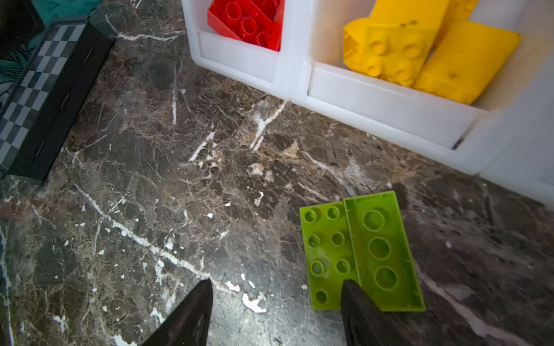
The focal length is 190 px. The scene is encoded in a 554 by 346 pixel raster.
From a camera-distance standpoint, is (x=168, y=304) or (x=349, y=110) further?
(x=168, y=304)

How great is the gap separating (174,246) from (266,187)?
105 millimetres

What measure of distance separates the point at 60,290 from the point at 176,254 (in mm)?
171

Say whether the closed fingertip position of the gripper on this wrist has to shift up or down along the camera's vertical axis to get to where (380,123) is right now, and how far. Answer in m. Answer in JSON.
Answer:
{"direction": "up", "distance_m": 0.082}

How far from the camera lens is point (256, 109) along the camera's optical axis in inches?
7.63

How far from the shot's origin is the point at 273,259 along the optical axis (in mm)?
153

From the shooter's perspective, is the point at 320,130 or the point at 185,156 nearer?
the point at 320,130

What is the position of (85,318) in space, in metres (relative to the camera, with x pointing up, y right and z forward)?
(-0.136, -0.198, 0.202)

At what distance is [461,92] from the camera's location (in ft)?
0.354

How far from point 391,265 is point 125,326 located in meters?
0.237

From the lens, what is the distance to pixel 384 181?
0.141 m

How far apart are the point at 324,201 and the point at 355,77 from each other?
82 mm

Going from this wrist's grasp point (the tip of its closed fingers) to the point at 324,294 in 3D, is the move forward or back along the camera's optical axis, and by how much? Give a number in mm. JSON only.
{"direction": "forward", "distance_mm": 33}

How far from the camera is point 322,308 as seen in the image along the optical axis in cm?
12.5

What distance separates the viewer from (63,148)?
298 mm

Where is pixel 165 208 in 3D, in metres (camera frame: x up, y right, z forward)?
(-0.028, -0.114, 0.202)

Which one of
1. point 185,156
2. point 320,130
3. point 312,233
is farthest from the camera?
point 185,156

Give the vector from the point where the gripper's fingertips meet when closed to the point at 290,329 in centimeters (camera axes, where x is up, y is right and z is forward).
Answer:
(-4.9, 1.2, 4.3)

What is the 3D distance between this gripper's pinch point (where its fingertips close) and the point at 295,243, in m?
0.059

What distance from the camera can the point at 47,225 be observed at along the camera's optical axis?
0.864 feet

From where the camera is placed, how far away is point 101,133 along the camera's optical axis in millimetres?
274

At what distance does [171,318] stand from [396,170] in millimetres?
152

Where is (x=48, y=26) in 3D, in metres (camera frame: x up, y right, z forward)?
(0.246, -0.388, 0.334)

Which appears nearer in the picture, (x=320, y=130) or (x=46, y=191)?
(x=320, y=130)

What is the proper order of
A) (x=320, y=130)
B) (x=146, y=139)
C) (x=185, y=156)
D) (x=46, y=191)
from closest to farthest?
(x=320, y=130) → (x=185, y=156) → (x=146, y=139) → (x=46, y=191)

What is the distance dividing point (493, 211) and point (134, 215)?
304 millimetres

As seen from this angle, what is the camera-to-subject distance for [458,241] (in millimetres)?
119
